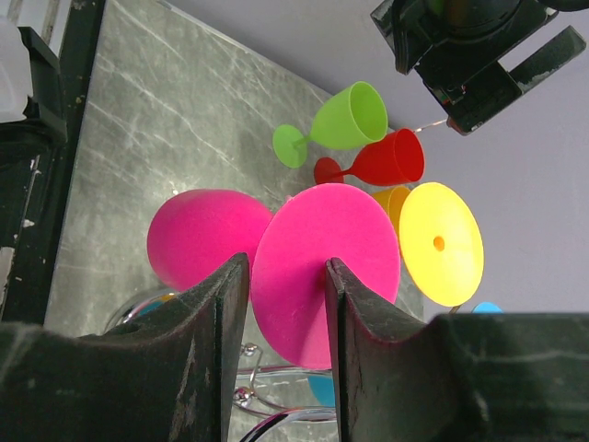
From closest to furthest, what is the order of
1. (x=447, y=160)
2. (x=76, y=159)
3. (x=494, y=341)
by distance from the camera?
(x=494, y=341), (x=76, y=159), (x=447, y=160)

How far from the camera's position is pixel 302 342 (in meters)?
0.137

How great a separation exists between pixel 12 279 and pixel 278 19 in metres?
0.488

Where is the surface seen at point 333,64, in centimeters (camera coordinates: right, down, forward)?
(5.9, -28.0, 65.9)

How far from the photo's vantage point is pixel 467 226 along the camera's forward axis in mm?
232

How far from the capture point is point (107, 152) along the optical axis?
414mm

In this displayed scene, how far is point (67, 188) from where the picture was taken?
387 mm

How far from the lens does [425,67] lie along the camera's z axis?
0.282 meters

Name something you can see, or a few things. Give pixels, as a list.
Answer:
- pink wine glass (308, 235)

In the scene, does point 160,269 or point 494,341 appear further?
point 160,269

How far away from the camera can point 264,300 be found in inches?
5.13

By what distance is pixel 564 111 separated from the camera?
0.661 metres

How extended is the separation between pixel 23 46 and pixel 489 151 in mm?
780

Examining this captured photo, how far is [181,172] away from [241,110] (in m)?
0.145

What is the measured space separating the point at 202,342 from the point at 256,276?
0.164 ft

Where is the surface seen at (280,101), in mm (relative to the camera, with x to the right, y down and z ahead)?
(-35, -195, 606)

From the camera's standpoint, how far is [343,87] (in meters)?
0.728

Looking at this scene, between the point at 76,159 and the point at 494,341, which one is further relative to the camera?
the point at 76,159
